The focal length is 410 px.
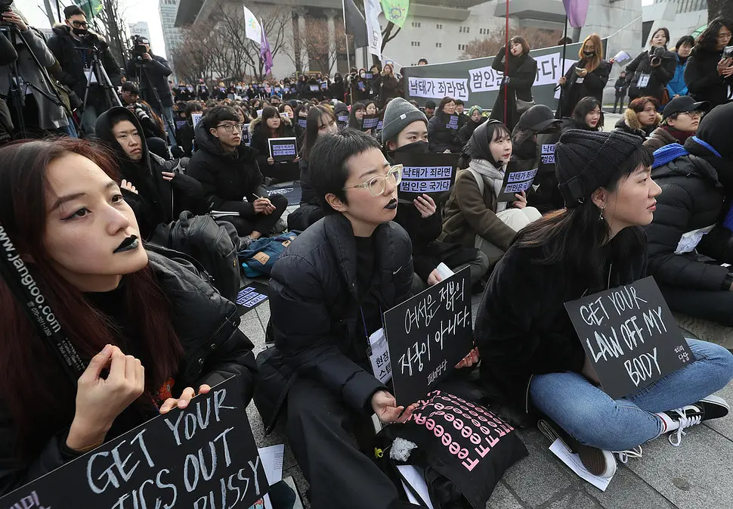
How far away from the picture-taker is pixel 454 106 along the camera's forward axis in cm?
838

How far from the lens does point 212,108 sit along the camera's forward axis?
4.45 meters

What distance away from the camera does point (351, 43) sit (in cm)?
4153

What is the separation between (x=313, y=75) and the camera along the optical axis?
918 inches

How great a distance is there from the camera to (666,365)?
2.01 m

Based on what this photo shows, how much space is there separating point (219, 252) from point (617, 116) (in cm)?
1834

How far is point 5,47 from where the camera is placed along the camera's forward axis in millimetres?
4039

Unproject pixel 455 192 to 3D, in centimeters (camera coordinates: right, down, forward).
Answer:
(79, -55, 363)

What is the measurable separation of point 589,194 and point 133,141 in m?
3.40

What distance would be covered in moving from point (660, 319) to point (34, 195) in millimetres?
2609

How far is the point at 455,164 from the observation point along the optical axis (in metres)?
2.98

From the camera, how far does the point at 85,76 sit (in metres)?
6.32

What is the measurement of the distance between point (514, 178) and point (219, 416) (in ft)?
10.7

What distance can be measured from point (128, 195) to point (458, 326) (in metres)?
2.64

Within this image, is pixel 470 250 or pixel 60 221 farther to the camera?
pixel 470 250

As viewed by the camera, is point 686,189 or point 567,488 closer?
point 567,488

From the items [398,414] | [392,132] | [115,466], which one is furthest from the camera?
[392,132]

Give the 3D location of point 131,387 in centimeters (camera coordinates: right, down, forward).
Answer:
(-60, 34, 106)

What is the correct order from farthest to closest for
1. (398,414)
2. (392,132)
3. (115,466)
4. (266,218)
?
(266,218) → (392,132) → (398,414) → (115,466)

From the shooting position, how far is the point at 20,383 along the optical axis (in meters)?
1.10

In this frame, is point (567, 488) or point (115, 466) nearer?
point (115, 466)

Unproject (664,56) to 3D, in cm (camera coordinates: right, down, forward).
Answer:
(576, -382, 793)

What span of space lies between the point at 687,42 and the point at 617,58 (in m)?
1.23
